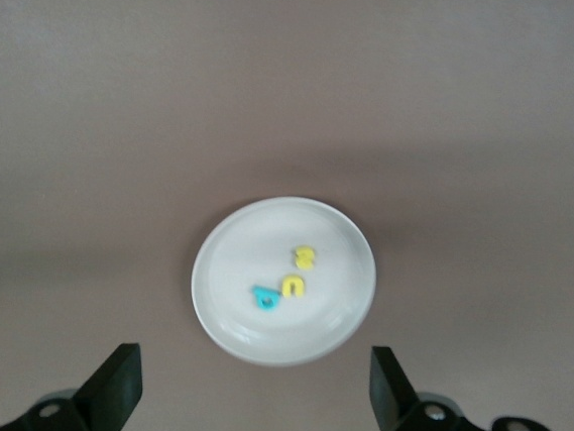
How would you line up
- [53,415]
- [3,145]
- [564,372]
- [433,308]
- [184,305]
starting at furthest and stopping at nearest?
1. [564,372]
2. [433,308]
3. [184,305]
4. [3,145]
5. [53,415]

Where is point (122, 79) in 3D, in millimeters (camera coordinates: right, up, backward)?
(-153, 127, -359)

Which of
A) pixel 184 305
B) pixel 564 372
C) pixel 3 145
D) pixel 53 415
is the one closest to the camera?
pixel 53 415

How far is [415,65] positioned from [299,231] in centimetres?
20.6

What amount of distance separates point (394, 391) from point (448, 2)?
1.264 ft

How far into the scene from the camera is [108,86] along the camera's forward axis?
36.0 cm

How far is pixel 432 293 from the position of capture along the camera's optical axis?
0.473m

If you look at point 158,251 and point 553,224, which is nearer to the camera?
point 158,251

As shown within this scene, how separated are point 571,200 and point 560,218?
2.4 cm

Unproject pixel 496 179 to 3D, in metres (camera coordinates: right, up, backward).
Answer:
(0.236, 0.041, -0.437)

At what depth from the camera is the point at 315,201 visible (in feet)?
1.317

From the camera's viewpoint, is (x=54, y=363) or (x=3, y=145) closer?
(x=3, y=145)

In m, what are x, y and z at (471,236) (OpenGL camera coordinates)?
(0.216, -0.025, -0.455)

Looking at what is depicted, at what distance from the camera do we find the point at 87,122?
0.367m

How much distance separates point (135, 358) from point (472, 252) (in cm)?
42.1

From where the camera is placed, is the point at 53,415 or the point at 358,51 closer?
the point at 53,415

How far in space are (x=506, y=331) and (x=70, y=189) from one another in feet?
1.785

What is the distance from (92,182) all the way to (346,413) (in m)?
0.421

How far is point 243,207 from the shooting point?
41.2cm

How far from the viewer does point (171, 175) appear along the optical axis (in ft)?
1.287

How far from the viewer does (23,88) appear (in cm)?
35.1

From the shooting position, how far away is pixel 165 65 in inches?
14.18

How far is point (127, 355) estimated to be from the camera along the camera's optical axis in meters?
0.137
